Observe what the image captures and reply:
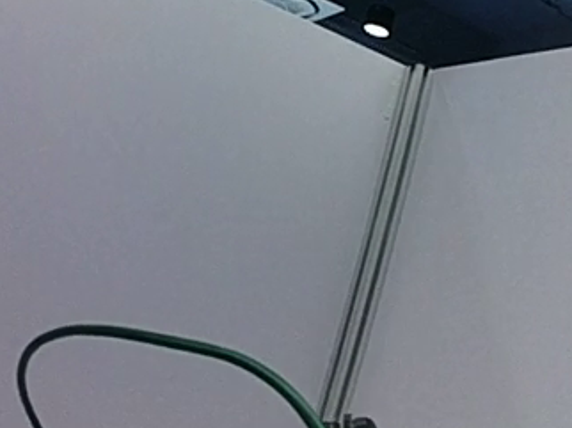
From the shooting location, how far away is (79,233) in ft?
2.13

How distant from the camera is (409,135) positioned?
81.9 centimetres

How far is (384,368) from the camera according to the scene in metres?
0.76

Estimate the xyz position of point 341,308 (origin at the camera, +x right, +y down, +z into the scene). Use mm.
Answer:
(74, 128, 823)

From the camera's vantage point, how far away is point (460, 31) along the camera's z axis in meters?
4.25

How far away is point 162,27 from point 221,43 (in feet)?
0.25

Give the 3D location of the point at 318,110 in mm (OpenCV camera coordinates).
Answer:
(42, -132, 779)

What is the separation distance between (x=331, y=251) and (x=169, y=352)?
248mm

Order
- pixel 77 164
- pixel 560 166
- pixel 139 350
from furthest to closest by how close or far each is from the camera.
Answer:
1. pixel 139 350
2. pixel 77 164
3. pixel 560 166

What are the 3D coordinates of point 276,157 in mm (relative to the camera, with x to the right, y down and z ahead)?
(-12, -70, 755)

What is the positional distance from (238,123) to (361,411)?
40.3 cm

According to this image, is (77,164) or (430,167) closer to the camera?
(77,164)

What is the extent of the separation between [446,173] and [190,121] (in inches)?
12.70

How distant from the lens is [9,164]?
60.9 centimetres

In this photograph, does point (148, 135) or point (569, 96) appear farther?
point (148, 135)

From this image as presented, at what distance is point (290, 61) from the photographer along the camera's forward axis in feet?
2.47

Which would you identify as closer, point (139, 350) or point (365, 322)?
point (139, 350)

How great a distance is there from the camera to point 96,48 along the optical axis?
64.0 cm

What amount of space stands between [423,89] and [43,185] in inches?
20.24

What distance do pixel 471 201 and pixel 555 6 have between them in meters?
3.41

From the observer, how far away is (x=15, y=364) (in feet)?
2.06

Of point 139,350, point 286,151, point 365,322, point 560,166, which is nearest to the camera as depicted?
point 560,166

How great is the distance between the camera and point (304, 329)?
0.80 meters
